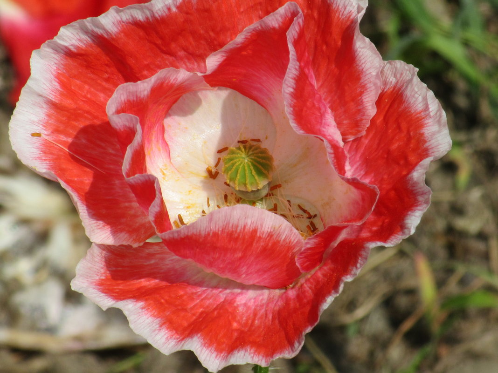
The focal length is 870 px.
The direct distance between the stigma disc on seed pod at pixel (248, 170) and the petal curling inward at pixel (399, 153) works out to 0.036 meters.
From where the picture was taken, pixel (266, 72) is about 0.194 meters away.
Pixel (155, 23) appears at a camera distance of 0.190 meters.
